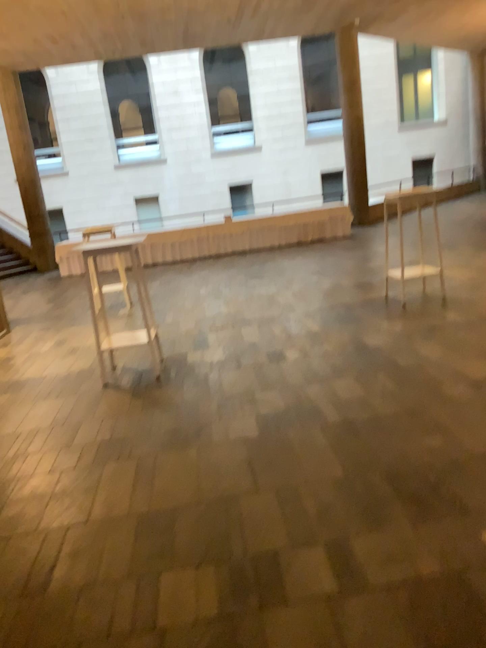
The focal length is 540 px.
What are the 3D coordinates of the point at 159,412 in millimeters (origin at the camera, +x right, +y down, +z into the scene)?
(-598, 695, 3900)

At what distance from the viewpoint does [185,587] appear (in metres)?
2.14

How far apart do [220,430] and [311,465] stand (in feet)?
2.55

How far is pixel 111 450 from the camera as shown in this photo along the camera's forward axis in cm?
339

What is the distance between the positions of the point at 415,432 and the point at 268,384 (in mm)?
1307

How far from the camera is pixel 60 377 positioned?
195 inches

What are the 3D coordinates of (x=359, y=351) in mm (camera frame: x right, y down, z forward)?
(1001, 298, 4574)

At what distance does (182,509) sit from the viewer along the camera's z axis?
8.75 feet

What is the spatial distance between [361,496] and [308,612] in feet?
2.46

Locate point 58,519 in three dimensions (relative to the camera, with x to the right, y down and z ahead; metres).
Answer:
(-0.93, 1.02, 2.71)

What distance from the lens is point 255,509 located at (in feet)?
8.50

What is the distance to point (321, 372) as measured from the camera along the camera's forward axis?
4242 millimetres

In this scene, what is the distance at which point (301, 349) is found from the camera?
484 cm

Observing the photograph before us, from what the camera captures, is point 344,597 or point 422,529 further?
point 422,529

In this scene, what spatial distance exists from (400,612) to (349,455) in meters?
1.09

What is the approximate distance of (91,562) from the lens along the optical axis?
2.36 meters

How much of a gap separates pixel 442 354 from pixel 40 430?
3.11 m

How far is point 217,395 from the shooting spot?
4.08 metres

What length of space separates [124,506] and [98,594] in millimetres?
614
